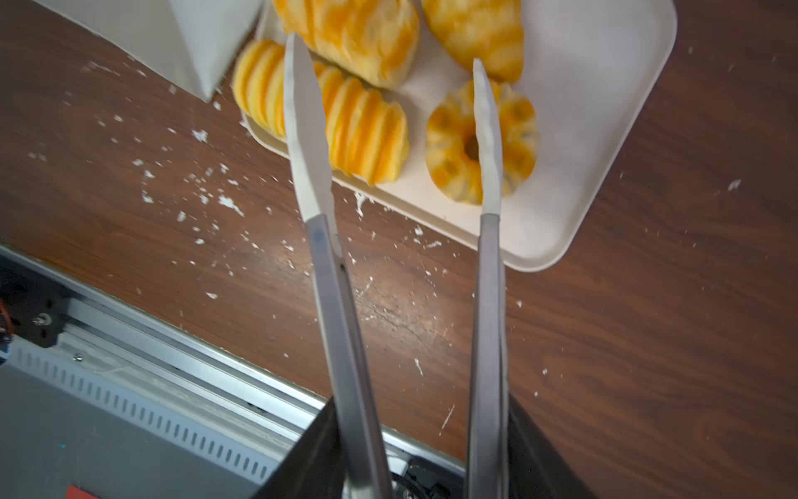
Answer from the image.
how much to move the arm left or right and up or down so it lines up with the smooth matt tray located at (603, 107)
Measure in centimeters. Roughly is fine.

That's 17 cm right and 8 cm up.

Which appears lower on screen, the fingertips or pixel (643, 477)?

Pixel (643, 477) is lower in the image.

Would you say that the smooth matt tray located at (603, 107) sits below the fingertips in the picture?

No.

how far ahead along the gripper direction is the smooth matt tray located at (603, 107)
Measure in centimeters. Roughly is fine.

The smooth matt tray located at (603, 107): 22 cm.

